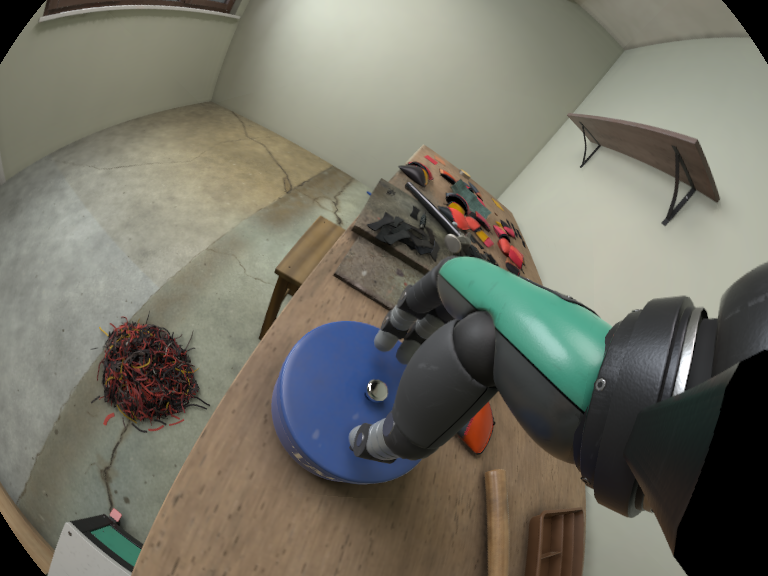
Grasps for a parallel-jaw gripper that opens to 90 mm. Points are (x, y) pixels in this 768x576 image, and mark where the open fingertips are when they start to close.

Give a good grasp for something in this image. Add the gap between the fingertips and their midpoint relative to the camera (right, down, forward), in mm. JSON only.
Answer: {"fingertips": [[357, 374], [384, 413]], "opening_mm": 42, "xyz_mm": [-11, 93, 222]}

